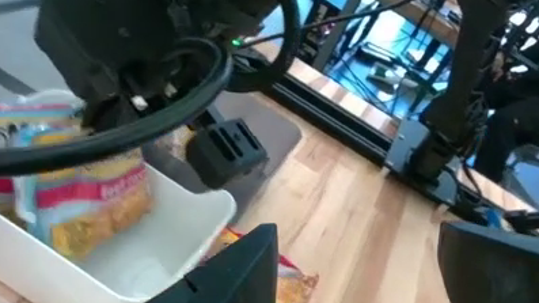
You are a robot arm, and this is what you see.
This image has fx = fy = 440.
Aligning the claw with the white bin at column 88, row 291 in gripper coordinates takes 159 millimetres to the left and 115 millimetres down.
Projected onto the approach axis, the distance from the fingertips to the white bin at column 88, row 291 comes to 141 millimetres.
